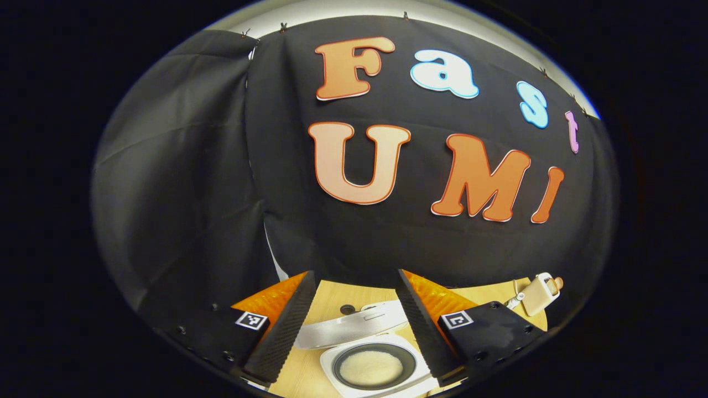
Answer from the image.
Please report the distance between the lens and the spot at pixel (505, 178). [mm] around 416 mm
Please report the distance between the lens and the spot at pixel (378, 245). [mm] around 666 mm
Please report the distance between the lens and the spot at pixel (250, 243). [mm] around 660 mm
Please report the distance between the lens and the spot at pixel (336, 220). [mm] around 664 mm
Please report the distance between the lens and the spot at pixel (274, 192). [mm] around 640 mm
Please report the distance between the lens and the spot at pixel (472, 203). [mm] around 496 mm
